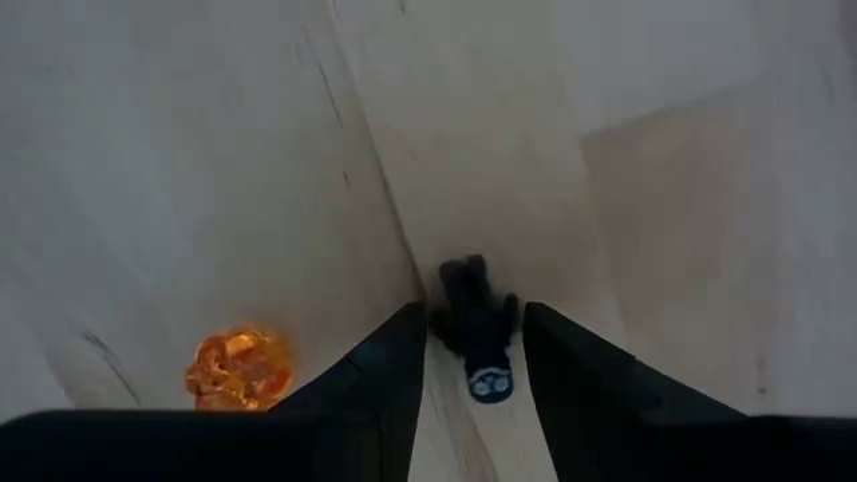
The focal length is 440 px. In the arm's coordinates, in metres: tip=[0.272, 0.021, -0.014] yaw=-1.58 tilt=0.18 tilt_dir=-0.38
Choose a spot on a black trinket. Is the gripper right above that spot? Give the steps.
Black trinket: pixel (477, 328)
Going straight down, the gripper lands at: (474, 316)
Error right in the picture ~ -0.001 m
Error up in the picture ~ 0.000 m
Picture right, in the arm's axes = (cos(yaw), sin(yaw)) = (cos(-1.58), sin(-1.58)) = (-0.009, -1.000)
Picture up, in the arm's axes = (-sin(yaw), cos(yaw)) = (1.000, -0.009)
Move = error right * picture right + error up * picture up = -0.001 * (-0.009, -1.000) + 0.000 * (1.000, -0.009) = (0.000, 0.001) m
Target = tip + move = (0.272, 0.021) + (0.000, 0.001) = (0.272, 0.022) m
Distance to move = sqrt(0.000**2 + 0.001**2) = 0.001 m
Lined up (within 0.02 m)? 0.001 < 0.02, so yes
